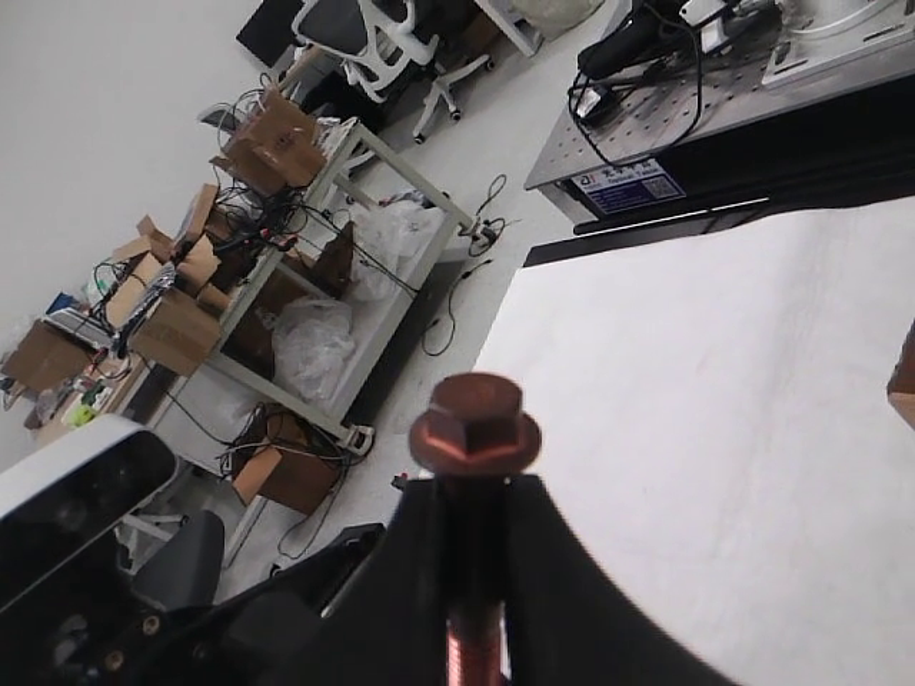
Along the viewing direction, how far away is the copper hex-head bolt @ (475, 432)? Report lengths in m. about 0.091 m
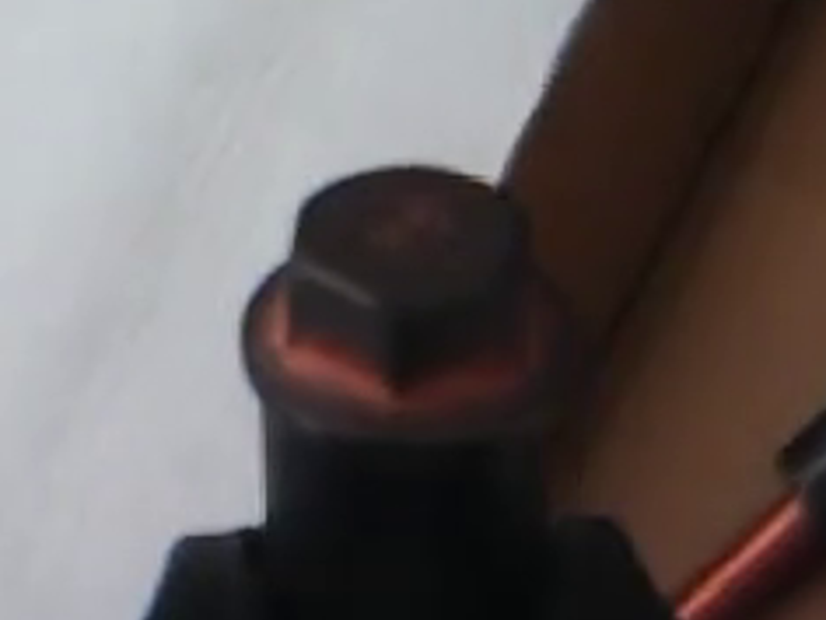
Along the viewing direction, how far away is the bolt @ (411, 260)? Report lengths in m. about 0.095 m
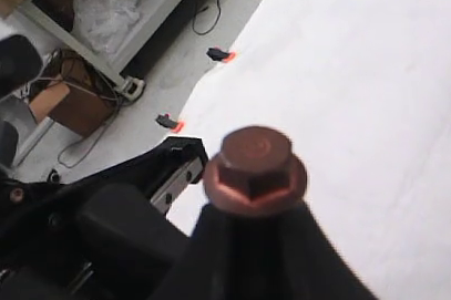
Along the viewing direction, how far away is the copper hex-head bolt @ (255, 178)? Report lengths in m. about 0.094 m
